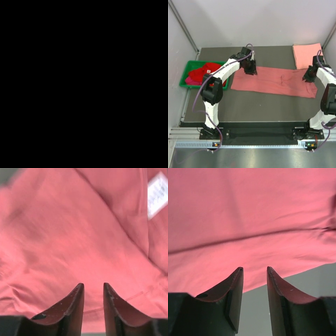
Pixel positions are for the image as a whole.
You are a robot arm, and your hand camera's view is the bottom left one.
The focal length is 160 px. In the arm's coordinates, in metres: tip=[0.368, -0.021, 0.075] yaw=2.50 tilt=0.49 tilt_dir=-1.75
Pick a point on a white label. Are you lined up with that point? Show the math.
White label: pixel (161, 194)
Spot straight below the gripper: (103, 262)
Gap right in the picture ≈ 0.055 m
Gap up in the picture ≈ 0.078 m
Picture right, in the arm's axes = (cos(yaw), sin(yaw)) = (cos(2.50), sin(2.50)) = (-0.801, 0.598)
Picture up, in the arm's axes = (-sin(yaw), cos(yaw)) = (-0.598, -0.801)
Move = gap right · picture right + gap up · picture up = 0.055 · (-0.801, 0.598) + 0.078 · (-0.598, -0.801) = (-0.091, -0.030) m
Goal = tip + move = (0.368, -0.021) + (-0.091, -0.030) = (0.277, -0.051) m
Length of the move = √((-0.091)² + (-0.030)²) = 0.096 m
Lined up (within 0.02 m)? 0.096 ≥ 0.02, so no
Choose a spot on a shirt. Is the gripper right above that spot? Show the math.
Shirt: pixel (69, 238)
Spot straight below the gripper: (103, 262)
Gap right in the picture ≈ -0.043 m
Gap up in the picture ≈ 0.028 m
Picture right, in the arm's axes = (cos(yaw), sin(yaw)) = (cos(2.50), sin(2.50)) = (-0.801, 0.598)
Picture up, in the arm's axes = (-sin(yaw), cos(yaw)) = (-0.598, -0.801)
Move = gap right · picture right + gap up · picture up = -0.043 · (-0.801, 0.598) + 0.028 · (-0.598, -0.801) = (0.018, -0.048) m
Goal = tip + move = (0.368, -0.021) + (0.018, -0.048) = (0.386, -0.069) m
Length of the move = √(0.018² + (-0.048)²) = 0.051 m
Lined up (within 0.02 m)? 0.051 ≥ 0.02, so no
